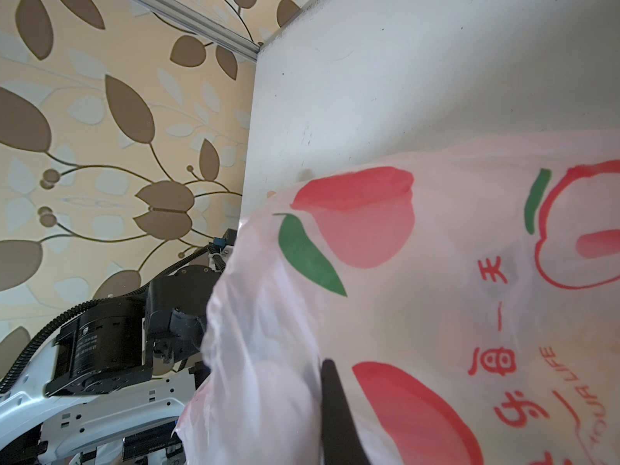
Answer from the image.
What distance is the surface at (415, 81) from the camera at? 31.7 cm
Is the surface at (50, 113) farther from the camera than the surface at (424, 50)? yes
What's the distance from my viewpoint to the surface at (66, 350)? 27.9 cm
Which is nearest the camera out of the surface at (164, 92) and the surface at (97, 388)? the surface at (97, 388)
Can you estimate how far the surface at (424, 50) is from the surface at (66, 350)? 51.0 cm
